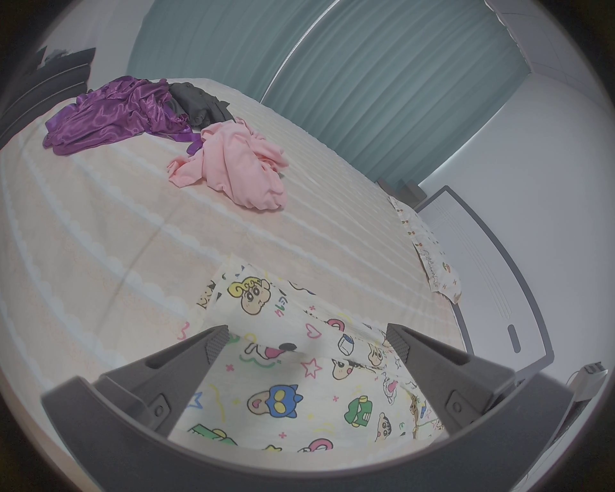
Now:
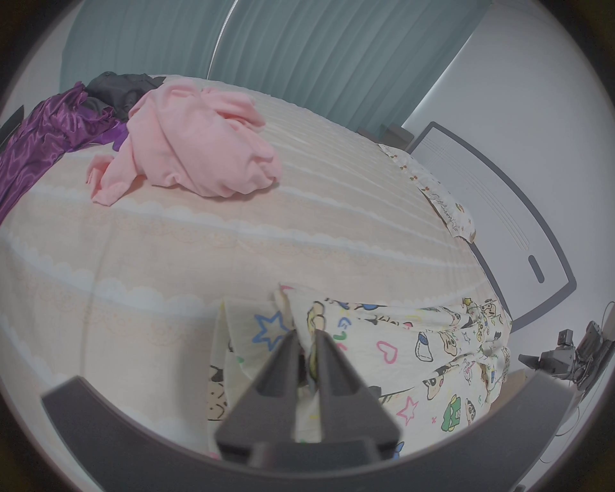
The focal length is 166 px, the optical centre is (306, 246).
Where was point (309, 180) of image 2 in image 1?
[305, 212]
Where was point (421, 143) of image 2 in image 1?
[431, 204]
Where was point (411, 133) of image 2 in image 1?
[425, 193]
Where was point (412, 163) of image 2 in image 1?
[415, 220]
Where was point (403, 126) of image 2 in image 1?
[419, 185]
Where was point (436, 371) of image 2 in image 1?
[348, 361]
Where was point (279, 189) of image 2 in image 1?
[281, 212]
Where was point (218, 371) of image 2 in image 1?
[213, 284]
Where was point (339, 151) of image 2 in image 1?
[344, 196]
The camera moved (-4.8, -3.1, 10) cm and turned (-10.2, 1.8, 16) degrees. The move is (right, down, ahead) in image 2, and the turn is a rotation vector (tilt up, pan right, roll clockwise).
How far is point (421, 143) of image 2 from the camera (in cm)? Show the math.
Same point in image 1: (431, 204)
Lens distortion: too large to triangulate
Depth ≈ 105.0 cm
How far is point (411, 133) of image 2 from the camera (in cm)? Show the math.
Same point in image 1: (425, 193)
Lens distortion: too large to triangulate
Depth ≈ 113.1 cm
